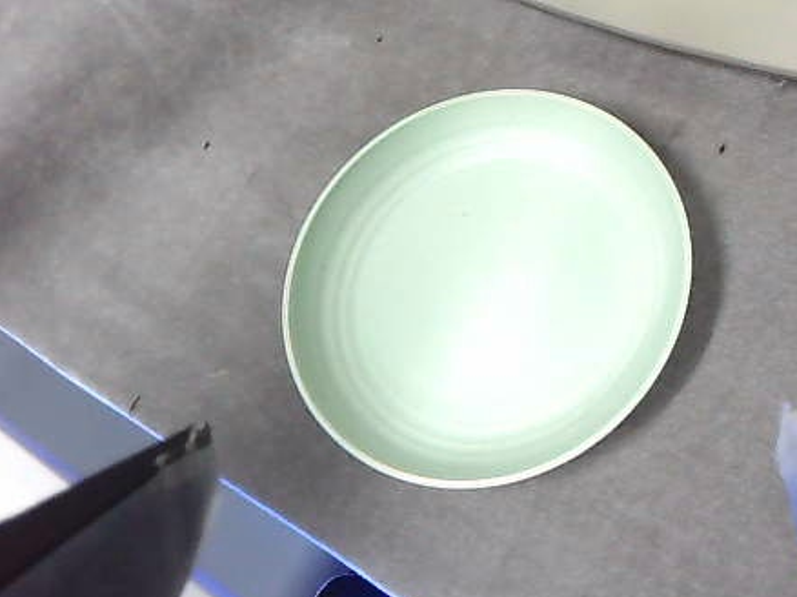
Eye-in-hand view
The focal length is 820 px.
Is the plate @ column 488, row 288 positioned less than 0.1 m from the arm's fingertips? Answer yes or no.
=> no
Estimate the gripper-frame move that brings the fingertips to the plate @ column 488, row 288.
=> left by 0.008 m, down by 0.071 m, forward by 0.252 m
